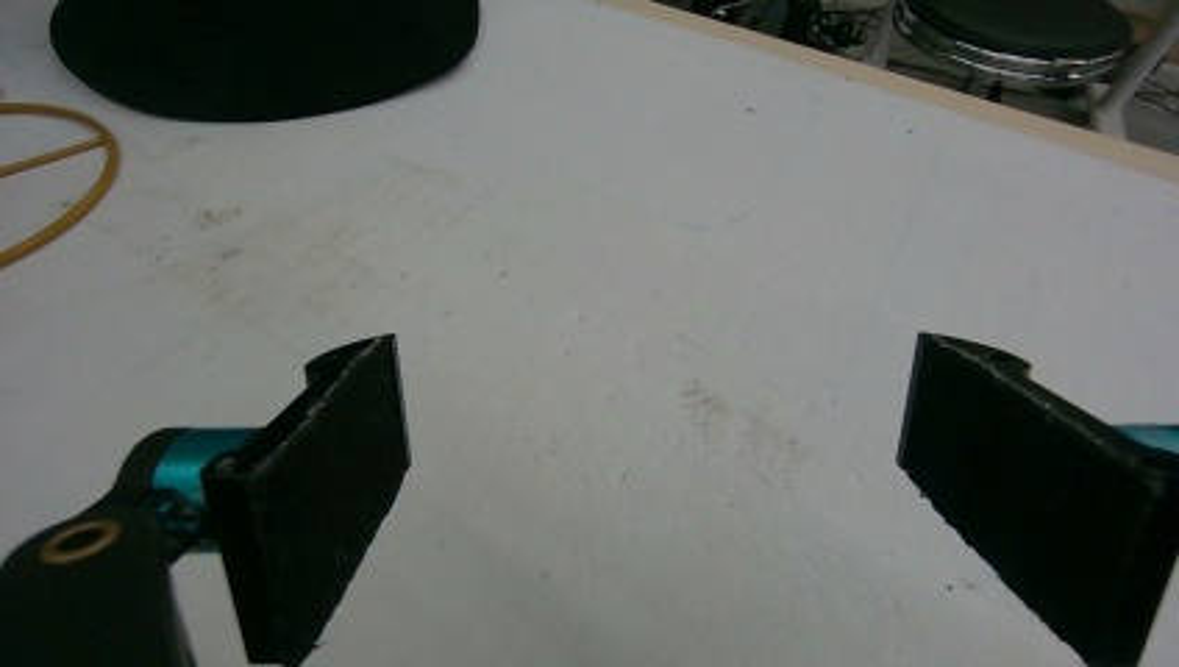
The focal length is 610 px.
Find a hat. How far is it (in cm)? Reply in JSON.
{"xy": [232, 62], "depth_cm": 35.3}
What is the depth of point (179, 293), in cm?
25.9
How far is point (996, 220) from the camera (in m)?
0.310
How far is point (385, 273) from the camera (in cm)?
27.0
